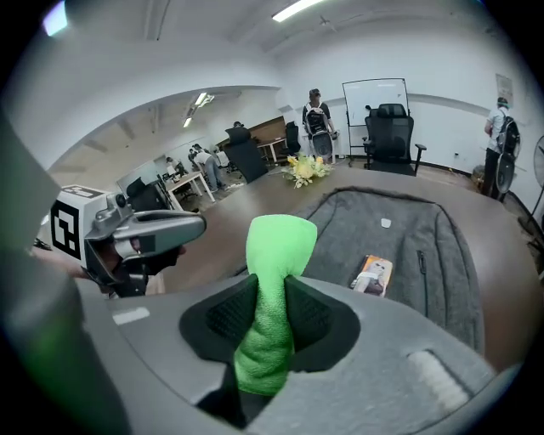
The picture puts the spot at (295, 302) at a depth of 3.2 in.
Of the spot at (337, 218) and the spot at (159, 227), the camera is closer to the spot at (159, 227).
The segment joining the cloth at (280, 242) and the spot at (339, 125) has a length of 135.2 in.
Between the cloth at (280, 242) and the spot at (183, 275), the object deeper in the scene is the spot at (183, 275).
The spot at (339, 125) sits 95.2 in from the camera.
In camera coordinates, the spot at (358, 228) has a depth of 8.7 in.
